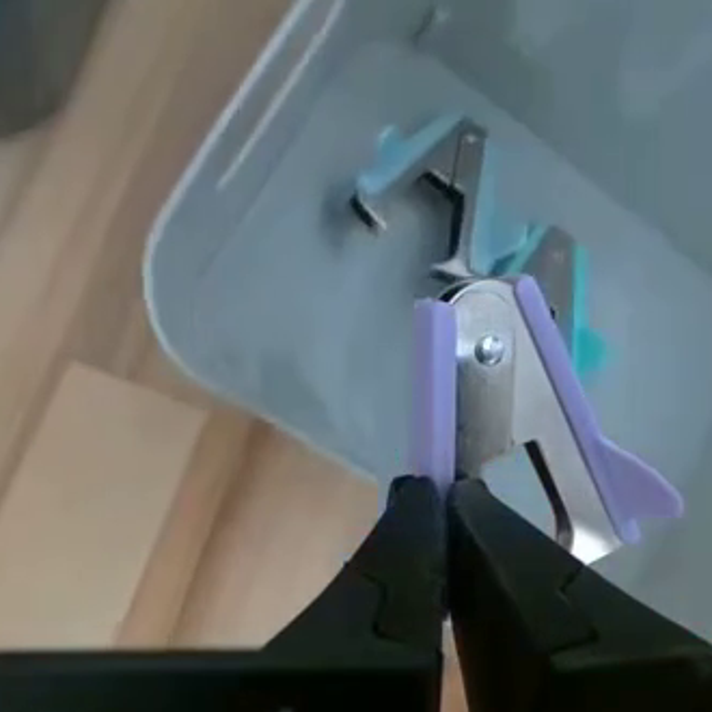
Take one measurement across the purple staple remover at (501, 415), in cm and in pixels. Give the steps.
True size: about 5.8 cm
Edge pixels: (423, 300), (597, 557)
Apparent size = sqrt((597 - 423)^2 + (557 - 300)^2) = 310 px
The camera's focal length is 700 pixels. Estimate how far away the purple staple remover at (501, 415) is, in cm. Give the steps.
Distance from the camera = focal length * true size / apparent size = 700 * 5.8 / 310 = 13.1 cm
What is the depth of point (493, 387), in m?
0.125
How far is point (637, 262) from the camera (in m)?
0.245
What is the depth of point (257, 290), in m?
0.206
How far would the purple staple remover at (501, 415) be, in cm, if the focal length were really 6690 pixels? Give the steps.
Distance from the camera = focal length * true size / apparent size = 6690 * 5.8 / 310 = 125.2 cm
